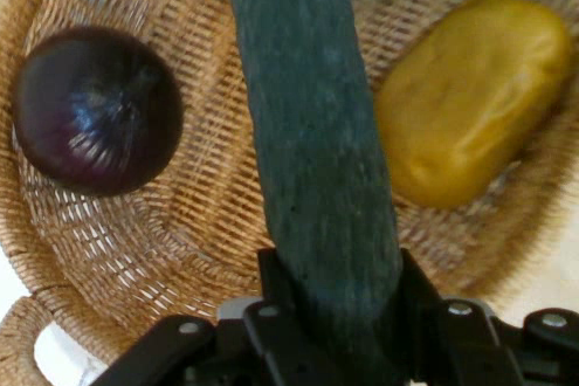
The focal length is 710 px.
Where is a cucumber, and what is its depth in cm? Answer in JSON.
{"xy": [319, 158], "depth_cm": 15.7}
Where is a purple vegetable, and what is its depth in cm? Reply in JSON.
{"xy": [96, 100], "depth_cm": 30.8}
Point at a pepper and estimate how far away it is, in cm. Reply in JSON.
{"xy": [460, 103], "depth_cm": 28.1}
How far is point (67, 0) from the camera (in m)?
0.359
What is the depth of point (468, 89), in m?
0.280
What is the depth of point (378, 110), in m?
0.305
